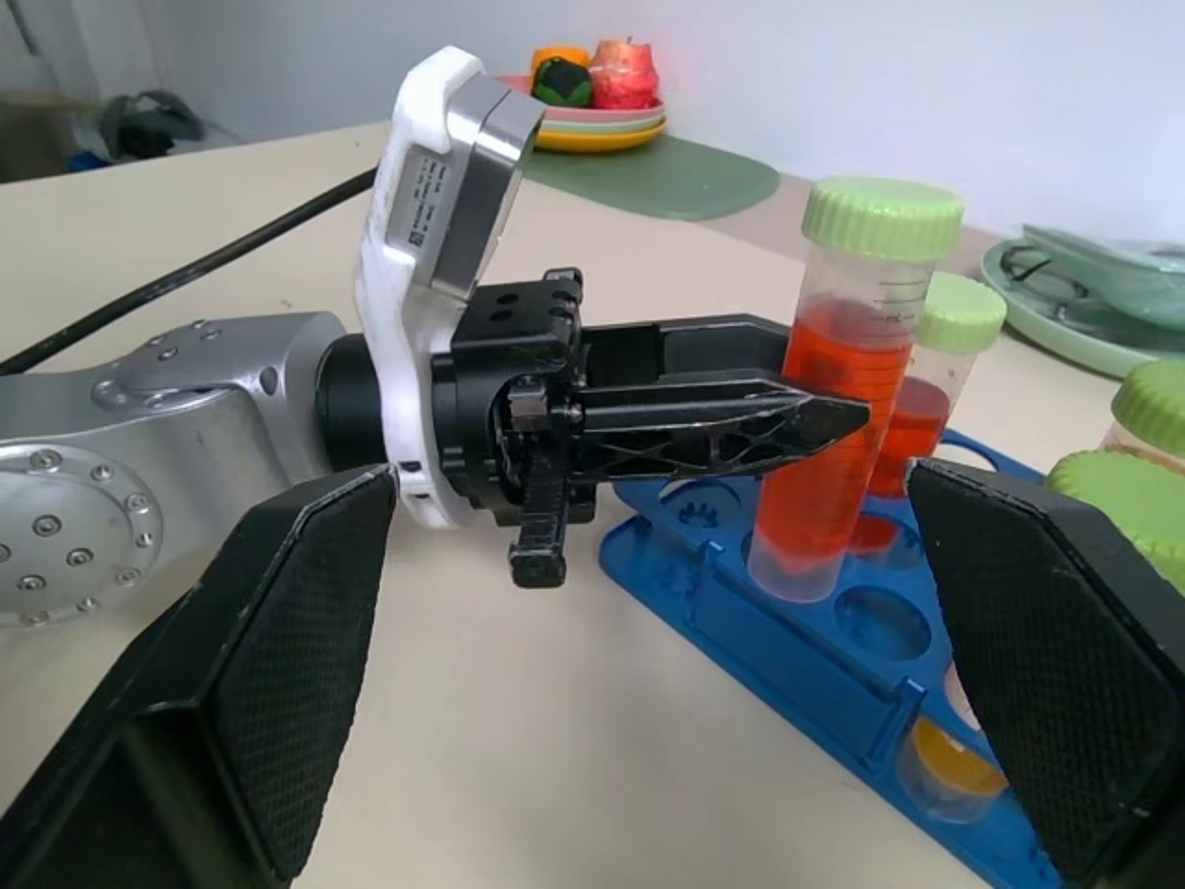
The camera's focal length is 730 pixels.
1. Measure the green cap at [895, 221] for me, longest side. Tell me briefly.
close to 33 mm
2. Depth check: which is nearer the camera, the green cap at [895, 221] or the blue rack at [848, 665]? Answer in a sentence.
The green cap is closer to the camera.
3. Determine the distance from the green cap at [895, 221] to the blue rack at [848, 665]. Tell me briefly.
Somewhere around 120 mm.
